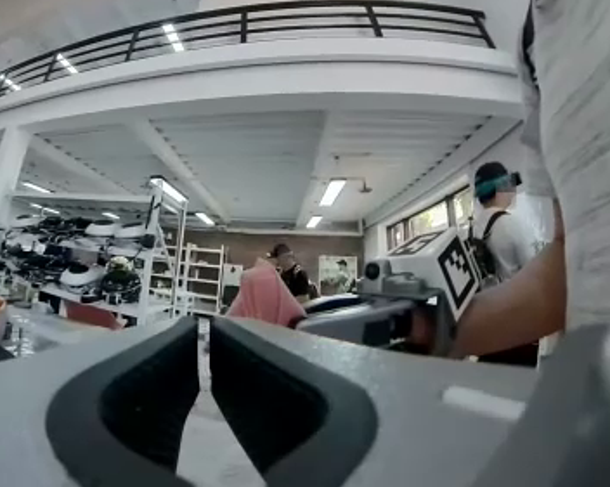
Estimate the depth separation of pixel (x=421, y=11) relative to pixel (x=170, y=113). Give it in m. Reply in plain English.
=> Relative to pixel (x=170, y=113), pixel (x=421, y=11) is further back by 0.50 m.
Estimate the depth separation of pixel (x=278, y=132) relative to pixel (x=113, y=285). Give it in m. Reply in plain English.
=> Relative to pixel (x=113, y=285), pixel (x=278, y=132) is further back by 1.19 m.
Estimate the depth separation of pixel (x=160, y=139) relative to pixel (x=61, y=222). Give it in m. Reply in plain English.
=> Relative to pixel (x=61, y=222), pixel (x=160, y=139) is further back by 0.98 m.
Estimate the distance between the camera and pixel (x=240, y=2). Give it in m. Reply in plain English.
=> As far as I can tell, pixel (x=240, y=2) is 2.17 m from the camera.
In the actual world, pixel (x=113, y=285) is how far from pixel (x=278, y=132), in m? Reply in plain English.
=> From pixel (x=113, y=285) to pixel (x=278, y=132) it is 2.33 m.
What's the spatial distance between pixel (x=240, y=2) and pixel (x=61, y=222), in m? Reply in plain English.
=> The estimated distance from pixel (x=61, y=222) to pixel (x=240, y=2) is 3.12 m.
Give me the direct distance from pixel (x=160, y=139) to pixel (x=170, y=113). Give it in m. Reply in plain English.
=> Between pixel (x=160, y=139) and pixel (x=170, y=113), the distance is 1.02 m.
